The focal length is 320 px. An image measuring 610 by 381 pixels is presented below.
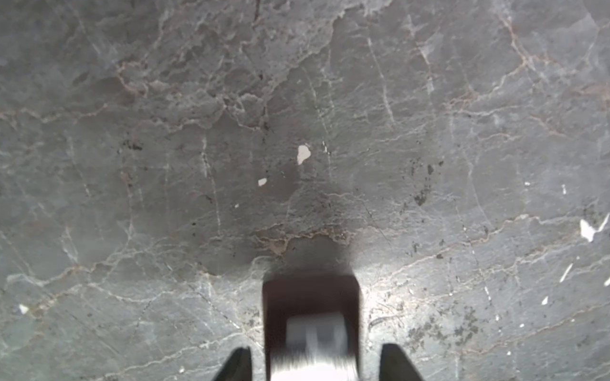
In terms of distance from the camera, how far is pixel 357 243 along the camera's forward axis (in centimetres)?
11.4

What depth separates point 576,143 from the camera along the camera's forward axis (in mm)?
108

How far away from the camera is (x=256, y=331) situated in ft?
0.396

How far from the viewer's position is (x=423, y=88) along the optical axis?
0.334 ft

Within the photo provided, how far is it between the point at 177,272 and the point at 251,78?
0.067 meters

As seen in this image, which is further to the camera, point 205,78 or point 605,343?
point 605,343

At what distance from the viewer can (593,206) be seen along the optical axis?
0.114 metres

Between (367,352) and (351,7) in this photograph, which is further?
(367,352)

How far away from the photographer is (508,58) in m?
0.100

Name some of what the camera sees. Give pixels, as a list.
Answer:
- black block (307, 309)

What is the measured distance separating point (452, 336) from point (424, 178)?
62 millimetres

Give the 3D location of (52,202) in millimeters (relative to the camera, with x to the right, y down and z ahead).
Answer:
(-82, 4, 107)

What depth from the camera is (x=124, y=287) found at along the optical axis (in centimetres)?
11.5

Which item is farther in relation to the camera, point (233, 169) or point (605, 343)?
point (605, 343)

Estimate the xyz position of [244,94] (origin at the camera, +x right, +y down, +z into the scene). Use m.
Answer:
(-0.019, -0.028, 0.101)

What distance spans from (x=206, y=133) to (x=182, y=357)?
80mm

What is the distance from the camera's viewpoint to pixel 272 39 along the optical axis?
0.097 m

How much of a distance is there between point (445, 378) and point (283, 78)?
0.126 m
